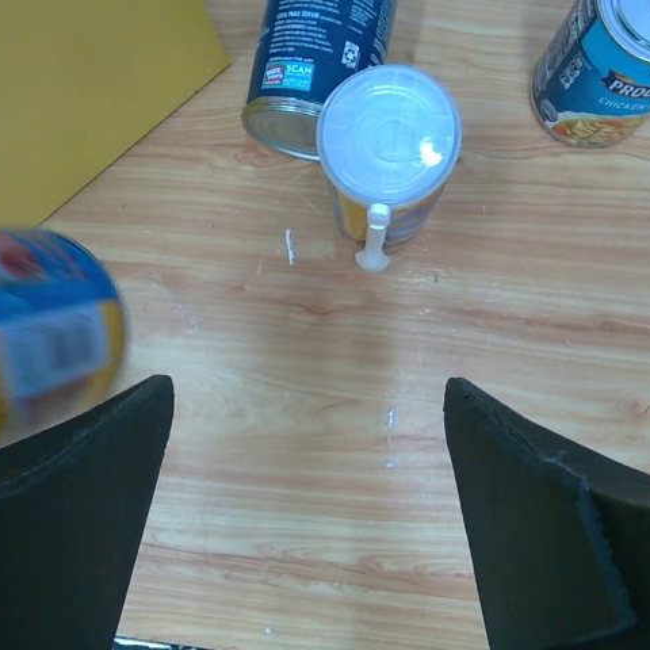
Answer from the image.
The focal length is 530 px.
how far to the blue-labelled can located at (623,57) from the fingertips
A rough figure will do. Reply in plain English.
I estimate 26 centimeters.
